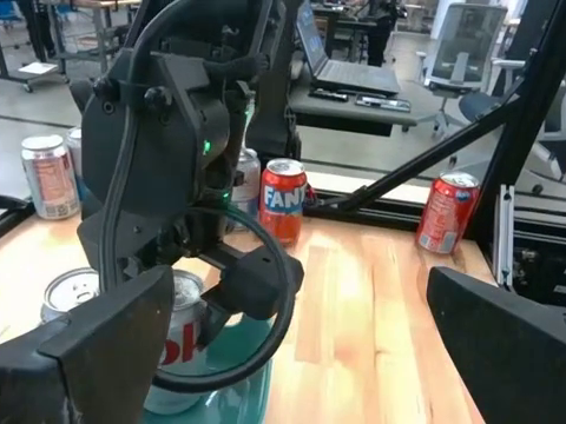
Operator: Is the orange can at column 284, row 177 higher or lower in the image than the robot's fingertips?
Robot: higher
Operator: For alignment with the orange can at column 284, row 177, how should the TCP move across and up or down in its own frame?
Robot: right by 1.0 cm / down by 7.4 cm
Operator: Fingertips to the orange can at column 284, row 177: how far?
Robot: 42.3 cm
